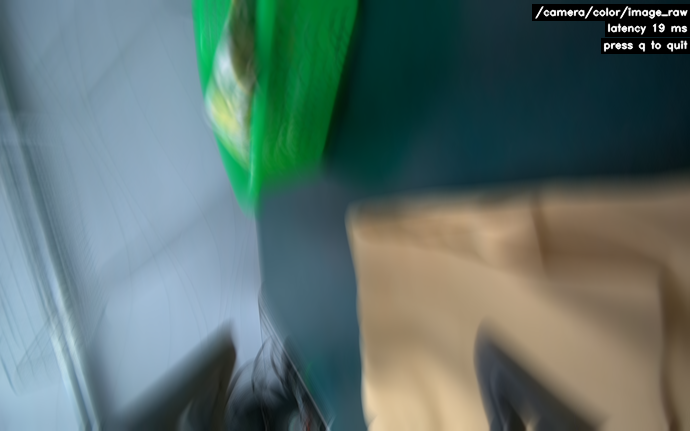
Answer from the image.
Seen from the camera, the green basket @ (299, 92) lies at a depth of 220 millimeters.
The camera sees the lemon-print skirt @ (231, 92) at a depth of 165 millimeters.
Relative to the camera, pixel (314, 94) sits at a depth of 232 millimeters.
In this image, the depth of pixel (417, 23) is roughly 175 millimeters.
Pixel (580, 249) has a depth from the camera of 114 millimeters.
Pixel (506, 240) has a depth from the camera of 128 millimeters.
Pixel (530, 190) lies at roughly 130 millimeters from the camera.
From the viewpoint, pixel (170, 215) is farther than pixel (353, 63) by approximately 352 millimeters.
